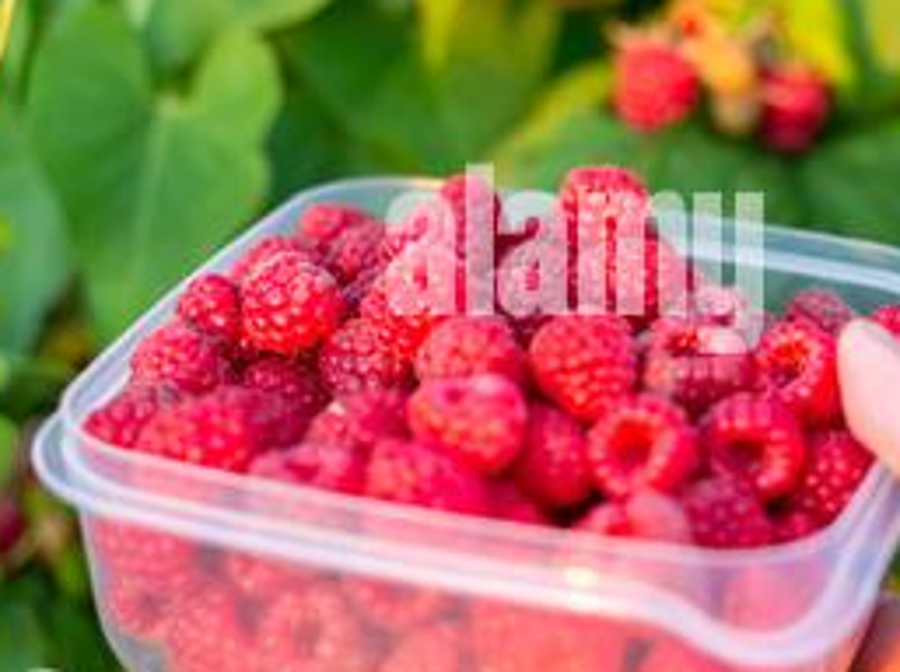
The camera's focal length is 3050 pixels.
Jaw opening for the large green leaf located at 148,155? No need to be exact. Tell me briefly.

7cm or so.

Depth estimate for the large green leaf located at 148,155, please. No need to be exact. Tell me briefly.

About 78cm.

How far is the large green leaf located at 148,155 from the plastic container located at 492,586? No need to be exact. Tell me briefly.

The distance is about 30cm.

